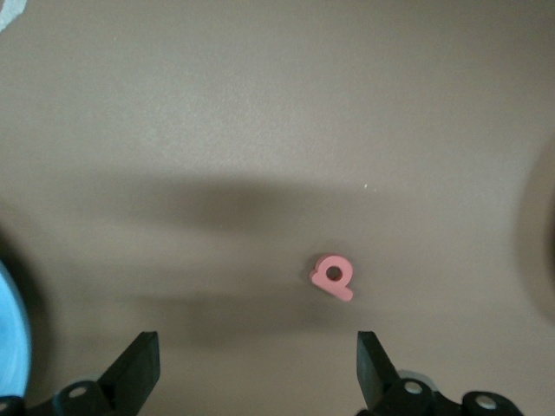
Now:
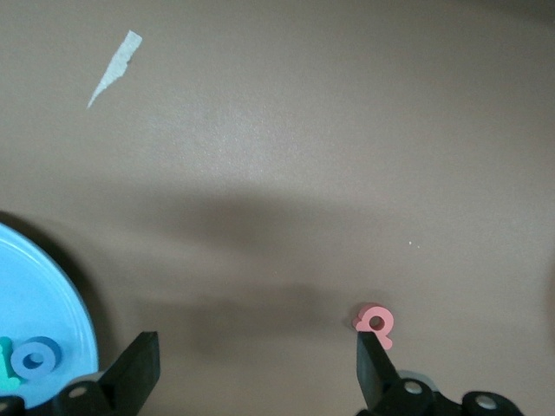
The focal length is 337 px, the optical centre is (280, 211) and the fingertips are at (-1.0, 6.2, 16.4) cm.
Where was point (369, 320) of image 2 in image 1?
[325, 271]
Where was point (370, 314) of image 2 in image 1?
[327, 264]
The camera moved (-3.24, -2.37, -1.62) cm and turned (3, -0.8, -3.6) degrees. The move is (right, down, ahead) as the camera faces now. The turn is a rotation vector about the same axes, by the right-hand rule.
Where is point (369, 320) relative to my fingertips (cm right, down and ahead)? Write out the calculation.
Same point in image 1: (325, 271)
Lens distortion: small
Corrected for the turn = (325, 271) rotated by (-3, 0.8, 3.6) degrees = (326, 292)
Parallax in x = 326 - 369 = -43 px
Pixels from centre = 326 - 280 = 46 px
Depth = (focal length * move right - pixels from centre * move ahead) / parallax = (337 * (-3.24) - 46 * (-1.62)) / (-43) = (-1091.88 - (-74.52)) / (-43) = -1017.36 / (-43) = 23.7 cm
Right of the camera = (x - centre x) * depth / focal length = (369 - 280) * 23.7 / 337 = 6.3 cm
Down from the camera = (y - centre y) * depth / focal length = (320 - 211) * 23.7 / 337 = 7.7 cm
Offset = (right, down, depth) - fingertips = (6.3, 7.7, 23.7) - (-1.0, 6.2, 16.4) = (7.3, 1.5, 7.3) cm
Is that point where the fingertips would close? no
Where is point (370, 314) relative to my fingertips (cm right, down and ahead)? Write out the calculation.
Same point in image 1: (327, 264)
Lens distortion: small
Corrected for the turn = (327, 264) rotated by (-3, 0.8, 3.6) degrees = (328, 285)
Parallax in x = 328 - 370 = -42 px
Pixels from centre = 328 - 280 = 48 px
Depth = (focal length * move right - pixels from centre * move ahead) / parallax = (337 * (-3.24) - 48 * (-1.62)) / (-42) = (-1091.88 - (-77.76)) / (-42) = -1014.12 / (-42) = 24.1 cm
Right of the camera = (x - centre x) * depth / focal length = (370 - 280) * 24.1 / 337 = 6.4 cm
Down from the camera = (y - centre y) * depth / focal length = (314 - 211) * 24.1 / 337 = 7.4 cm
Offset = (right, down, depth) - fingertips = (6.4, 7.4, 24.1) - (-1.0, 6.2, 16.4) = (7.4, 1.2, 7.7) cm
Is that point where the fingertips would close? no
